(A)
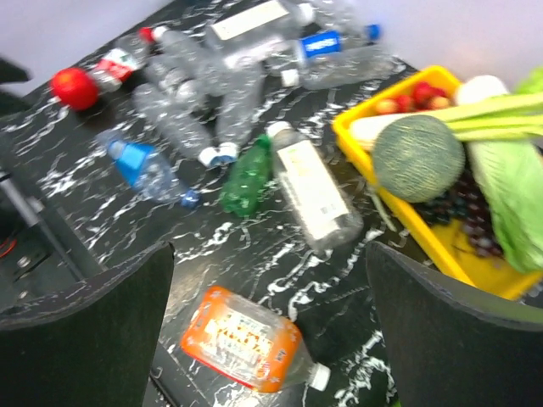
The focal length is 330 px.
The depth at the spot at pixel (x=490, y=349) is 6 centimetres.
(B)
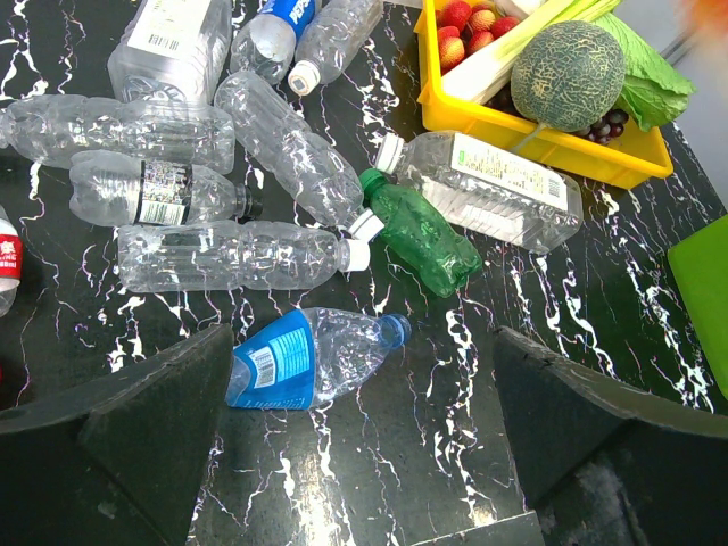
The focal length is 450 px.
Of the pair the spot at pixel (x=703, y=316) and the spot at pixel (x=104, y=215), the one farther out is the spot at pixel (x=703, y=316).
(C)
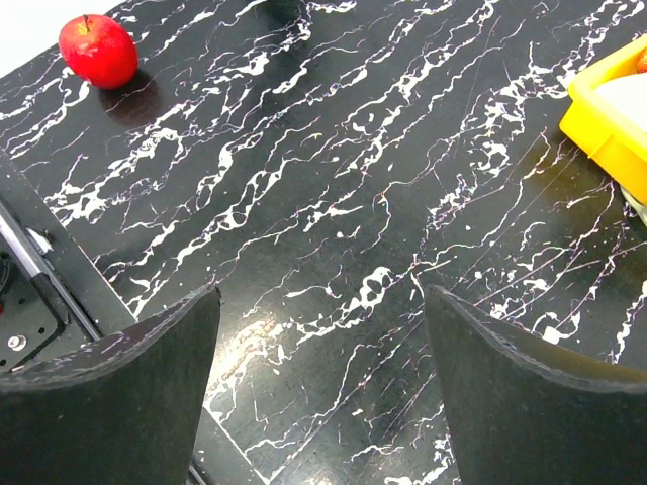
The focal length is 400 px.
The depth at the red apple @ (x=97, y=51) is 44 centimetres.
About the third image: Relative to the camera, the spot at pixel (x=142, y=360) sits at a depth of 9 centimetres.
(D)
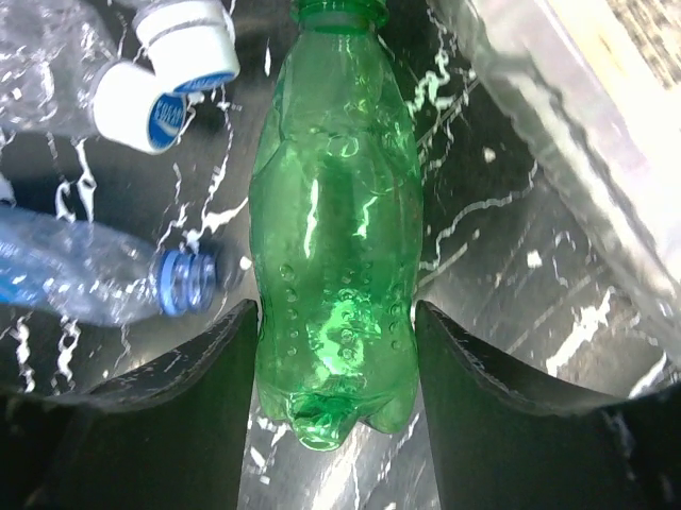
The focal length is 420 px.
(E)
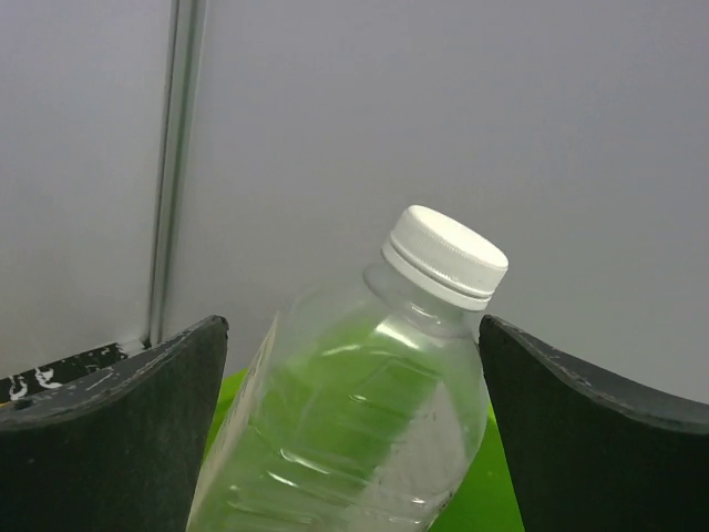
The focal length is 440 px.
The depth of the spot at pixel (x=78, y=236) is 62 centimetres.
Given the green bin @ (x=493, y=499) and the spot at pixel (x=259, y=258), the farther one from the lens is the spot at pixel (x=259, y=258).
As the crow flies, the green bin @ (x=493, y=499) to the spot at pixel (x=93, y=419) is 37 centimetres.
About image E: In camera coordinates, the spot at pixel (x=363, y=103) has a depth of 43 centimetres.
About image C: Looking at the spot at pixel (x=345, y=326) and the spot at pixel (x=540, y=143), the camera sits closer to the spot at pixel (x=345, y=326).
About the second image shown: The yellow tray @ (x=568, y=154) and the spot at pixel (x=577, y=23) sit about 17 centimetres from each other.
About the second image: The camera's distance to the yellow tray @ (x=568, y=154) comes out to 59 centimetres.
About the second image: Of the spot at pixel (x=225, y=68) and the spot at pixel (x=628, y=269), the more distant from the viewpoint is the spot at pixel (x=628, y=269).
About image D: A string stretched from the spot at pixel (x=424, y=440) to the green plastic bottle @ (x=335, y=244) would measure 14 centimetres.
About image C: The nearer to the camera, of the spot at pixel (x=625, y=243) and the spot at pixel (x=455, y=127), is the spot at pixel (x=625, y=243).
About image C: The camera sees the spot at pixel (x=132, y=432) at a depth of 8 centimetres.
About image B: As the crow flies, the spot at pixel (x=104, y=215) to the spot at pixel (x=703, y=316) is 69 centimetres.
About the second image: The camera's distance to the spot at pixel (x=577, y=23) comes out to 47 centimetres.
